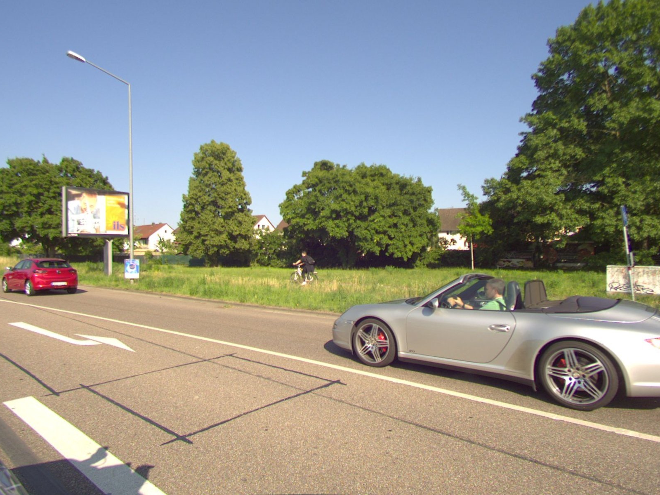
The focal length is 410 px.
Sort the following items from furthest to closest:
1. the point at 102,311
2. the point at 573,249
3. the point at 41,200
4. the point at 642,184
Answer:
the point at 41,200, the point at 573,249, the point at 642,184, the point at 102,311

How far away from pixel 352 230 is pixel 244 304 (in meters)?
28.6

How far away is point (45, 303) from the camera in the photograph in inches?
510

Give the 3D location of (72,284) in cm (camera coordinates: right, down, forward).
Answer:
(-950, 131, 1468)

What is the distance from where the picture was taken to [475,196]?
113 feet

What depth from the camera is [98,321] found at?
9.17 m

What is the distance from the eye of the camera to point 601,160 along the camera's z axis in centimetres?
2941

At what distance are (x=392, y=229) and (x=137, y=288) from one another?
82.7 feet

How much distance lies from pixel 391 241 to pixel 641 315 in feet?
133

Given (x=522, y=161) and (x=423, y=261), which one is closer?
(x=522, y=161)

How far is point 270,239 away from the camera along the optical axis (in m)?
51.4

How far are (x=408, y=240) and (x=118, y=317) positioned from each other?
29.3m

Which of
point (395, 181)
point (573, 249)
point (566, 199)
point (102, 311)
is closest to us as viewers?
point (102, 311)

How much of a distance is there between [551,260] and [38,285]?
44346 mm

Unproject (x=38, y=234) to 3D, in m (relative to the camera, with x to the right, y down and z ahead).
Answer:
(-36.89, -1.57, 49.96)

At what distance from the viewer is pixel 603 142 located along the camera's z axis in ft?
116

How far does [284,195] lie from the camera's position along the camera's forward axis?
1748 inches

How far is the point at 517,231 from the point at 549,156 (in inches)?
267

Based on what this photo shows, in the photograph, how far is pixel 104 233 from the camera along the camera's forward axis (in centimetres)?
2440

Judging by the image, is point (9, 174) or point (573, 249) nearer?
point (573, 249)

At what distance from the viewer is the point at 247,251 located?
51703mm

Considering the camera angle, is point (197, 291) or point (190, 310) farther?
point (197, 291)

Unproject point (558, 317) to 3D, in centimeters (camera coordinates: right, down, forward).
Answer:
(235, 70, 440)
